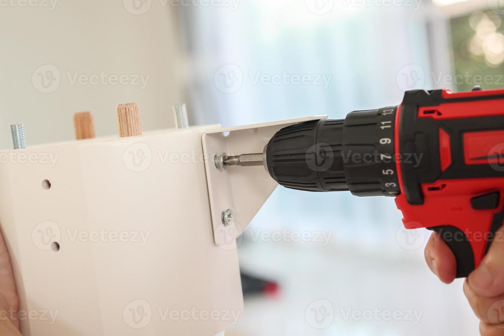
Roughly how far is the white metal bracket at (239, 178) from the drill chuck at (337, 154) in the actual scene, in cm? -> approx. 8.4 cm
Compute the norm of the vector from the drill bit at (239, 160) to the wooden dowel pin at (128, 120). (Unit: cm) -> approx. 6.9 cm
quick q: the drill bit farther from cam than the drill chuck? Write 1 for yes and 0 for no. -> 1
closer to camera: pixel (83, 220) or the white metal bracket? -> pixel (83, 220)
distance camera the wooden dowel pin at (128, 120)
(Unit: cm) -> approx. 32.5 cm
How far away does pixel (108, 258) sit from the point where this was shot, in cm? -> approx. 30.4 cm
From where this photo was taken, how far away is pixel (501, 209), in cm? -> approx. 27.9 cm
